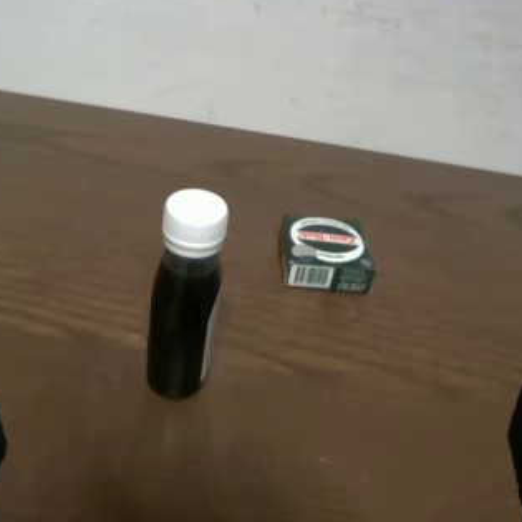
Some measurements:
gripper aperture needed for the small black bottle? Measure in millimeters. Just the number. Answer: 32
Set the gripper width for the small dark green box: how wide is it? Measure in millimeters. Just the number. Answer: 66
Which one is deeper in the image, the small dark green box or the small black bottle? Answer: small dark green box
